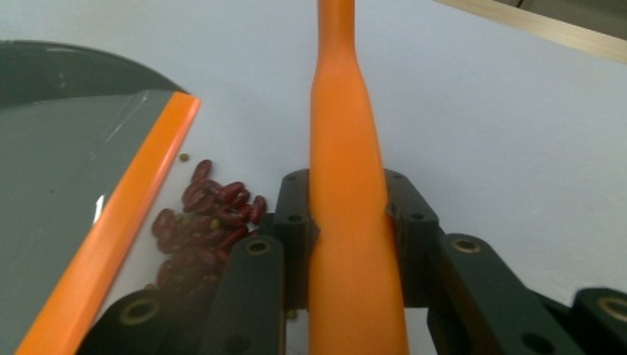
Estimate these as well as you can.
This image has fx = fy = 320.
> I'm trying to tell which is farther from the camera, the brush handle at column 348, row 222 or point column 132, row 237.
point column 132, row 237
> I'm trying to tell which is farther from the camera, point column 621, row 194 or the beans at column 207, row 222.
point column 621, row 194
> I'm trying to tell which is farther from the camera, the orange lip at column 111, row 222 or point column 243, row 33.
point column 243, row 33
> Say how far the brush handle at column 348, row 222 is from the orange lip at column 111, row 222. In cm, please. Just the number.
12.7
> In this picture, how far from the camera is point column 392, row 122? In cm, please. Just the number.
20.6
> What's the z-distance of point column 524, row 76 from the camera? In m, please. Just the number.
0.246
